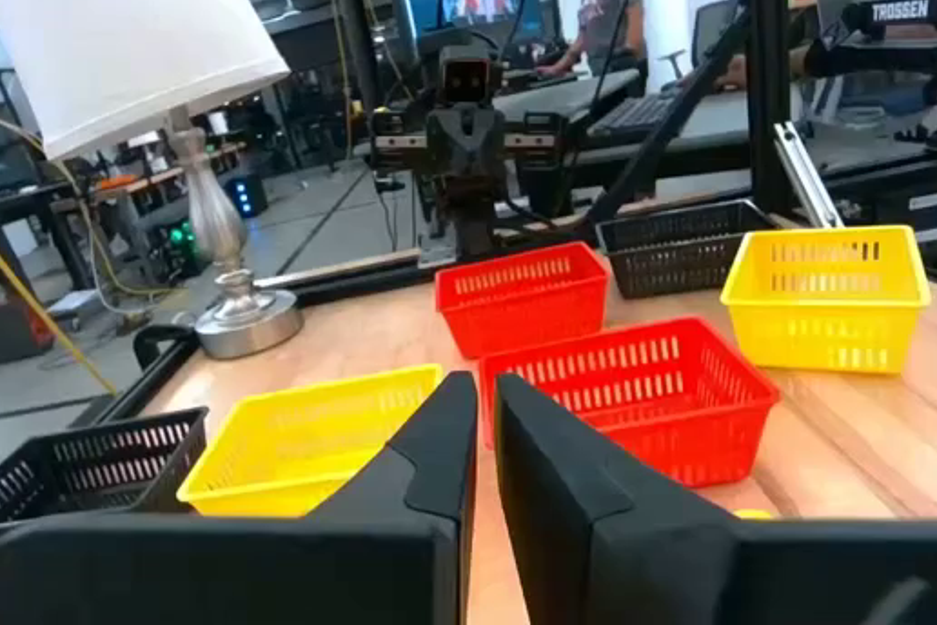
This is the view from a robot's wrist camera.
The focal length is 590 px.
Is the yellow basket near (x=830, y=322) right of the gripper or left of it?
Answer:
Right
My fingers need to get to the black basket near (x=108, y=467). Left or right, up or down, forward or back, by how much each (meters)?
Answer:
Left: 0.253 m / down: 0.214 m / forward: 0.277 m
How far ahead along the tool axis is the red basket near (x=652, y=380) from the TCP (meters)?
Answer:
0.259 m
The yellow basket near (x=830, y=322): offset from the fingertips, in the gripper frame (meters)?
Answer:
Right: 0.248 m / down: 0.084 m / forward: 0.251 m
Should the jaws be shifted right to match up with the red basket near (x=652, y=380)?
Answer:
Yes
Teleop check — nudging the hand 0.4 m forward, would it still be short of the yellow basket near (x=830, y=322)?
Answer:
No
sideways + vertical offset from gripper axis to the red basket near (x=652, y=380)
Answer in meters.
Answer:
Right: 0.142 m / down: 0.129 m
